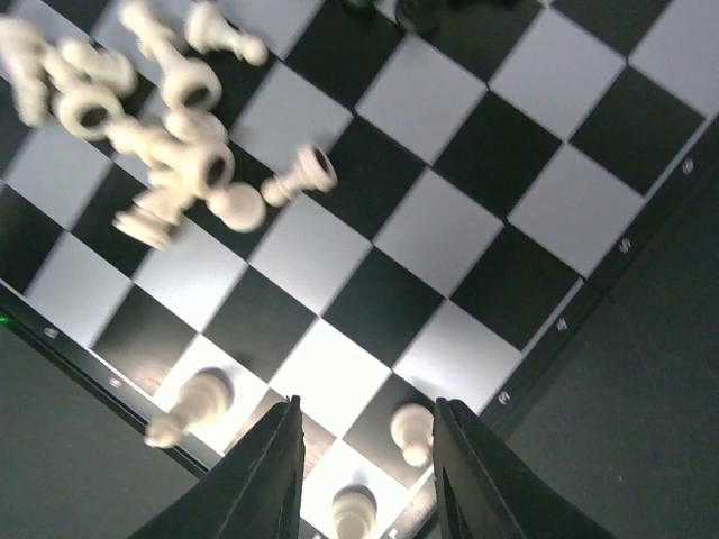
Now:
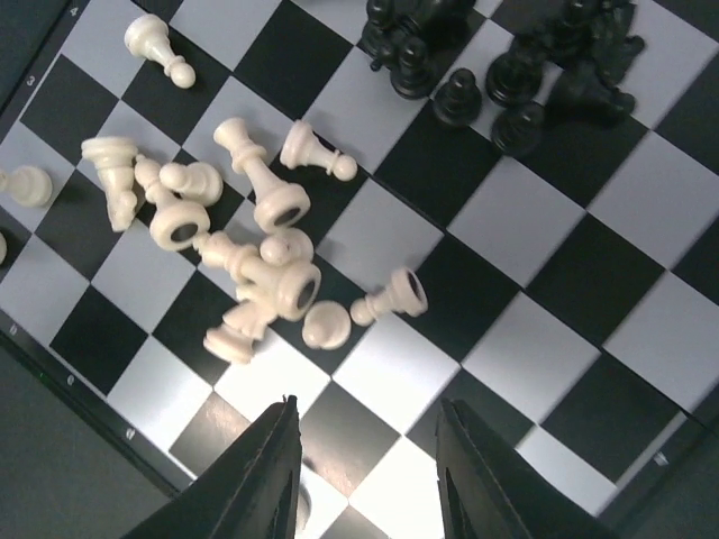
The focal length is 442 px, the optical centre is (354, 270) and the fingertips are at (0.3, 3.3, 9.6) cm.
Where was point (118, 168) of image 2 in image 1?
[22, 53]
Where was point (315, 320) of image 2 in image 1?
[230, 202]
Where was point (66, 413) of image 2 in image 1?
out of view
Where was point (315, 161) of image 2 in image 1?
[222, 41]
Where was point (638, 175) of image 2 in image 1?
[536, 51]
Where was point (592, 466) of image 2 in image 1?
[499, 336]
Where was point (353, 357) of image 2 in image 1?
[269, 241]
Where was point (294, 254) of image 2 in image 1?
[204, 133]
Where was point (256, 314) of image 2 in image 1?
[171, 199]
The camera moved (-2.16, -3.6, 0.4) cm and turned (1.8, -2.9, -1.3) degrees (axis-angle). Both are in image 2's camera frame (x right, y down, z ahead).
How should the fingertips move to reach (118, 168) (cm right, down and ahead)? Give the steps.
In image 1: (22, 53)
Lens distortion: small
Corrected for the turn = (22, 53) rotated by (-1.8, 2.9, 1.3) degrees = (65, 70)
Parallax in y = 70 - 168 = -98 px
Pixels from centre = 70 - 270 = -200 px
Depth = (focal length × move down - pixels from centre × move ahead) / parallax = (442 × (-3.6) - (-200) × 0.4) / (-98) = (-1591.2 - (-80)) / (-98) = -1511.2 / (-98) = 15.4 cm
Right of the camera = (x - centre x) × depth / focal length = (118 - 354) × 15.4 / 442 = -8.2 cm
Down from the camera = (y - centre y) × depth / focal length = (168 - 270) × 15.4 / 442 = -3.6 cm
From the fingertips = (right, down, depth) - fingertips = (-8.2, -3.6, 15.4) - (0.3, 3.3, 9.6) = (-8.5, -6.9, 5.8) cm
Between the fingers? no
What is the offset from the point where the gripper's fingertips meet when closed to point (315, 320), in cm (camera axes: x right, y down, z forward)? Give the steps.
In image 1: (230, 202)
Lens distortion: small
Corrected for the turn = (230, 202) rotated by (-1.8, 2.9, 1.3) degrees = (256, 214)
Parallax in y = 214 - 320 = -106 px
Pixels from centre = 214 - 270 = -56 px
Depth = (focal length × move down - pixels from centre × move ahead) / parallax = (442 × (-3.6) - (-56) × 0.4) / (-106) = (-1591.2 - (-22.4)) / (-106) = -1568.8 / (-106) = 14.8 cm
Right of the camera = (x - centre x) × depth / focal length = (315 - 354) × 14.8 / 442 = -1.3 cm
Down from the camera = (y - centre y) × depth / focal length = (320 - 270) × 14.8 / 442 = 1.7 cm
From the fingertips = (right, down, depth) - fingertips = (-1.3, 1.7, 14.8) - (0.3, 3.3, 9.6) = (-1.6, -1.6, 5.2) cm
Between the fingers? no
